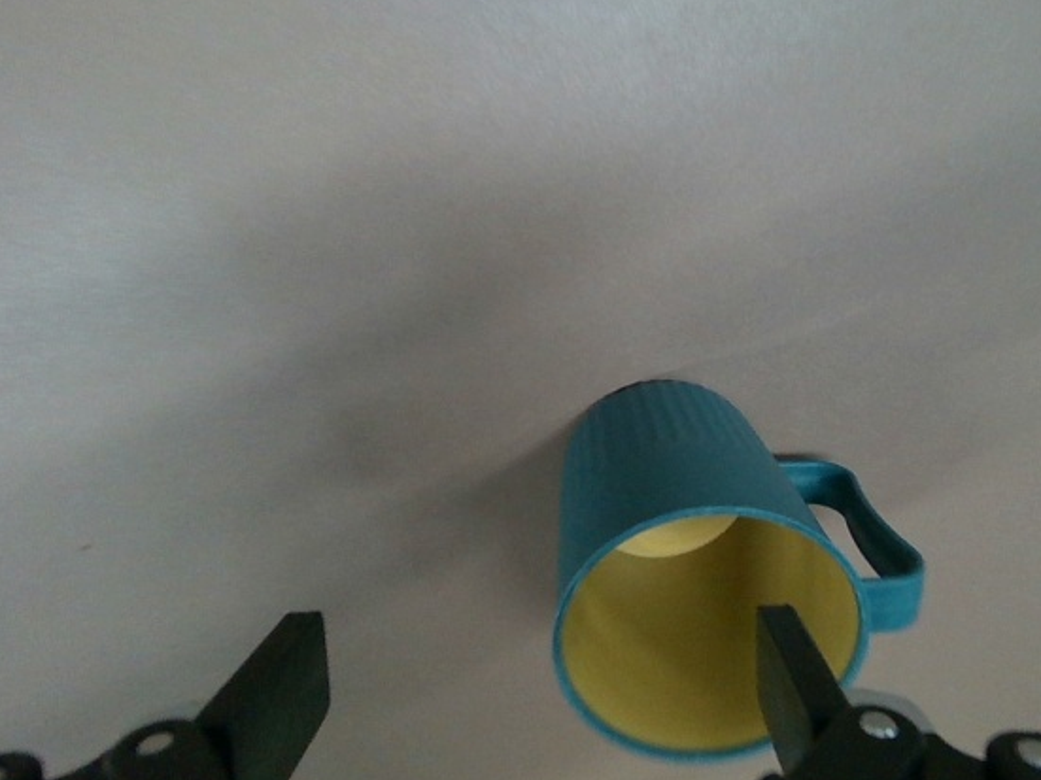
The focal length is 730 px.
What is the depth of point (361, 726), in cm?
31.8
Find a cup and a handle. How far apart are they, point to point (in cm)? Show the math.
Cup: pixel (654, 480), depth ≈ 20.7 cm
Handle: pixel (822, 482), depth ≈ 28.6 cm
Difference in the image plane ≈ 7.4 cm
Depth difference = 28.6 − 20.7 = 7.9 cm
Total distance = √(difference in the image plane² + depth difference²) = √(7.4² + 7.9²) = 10.8 cm
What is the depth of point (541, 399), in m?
0.274
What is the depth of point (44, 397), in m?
0.264
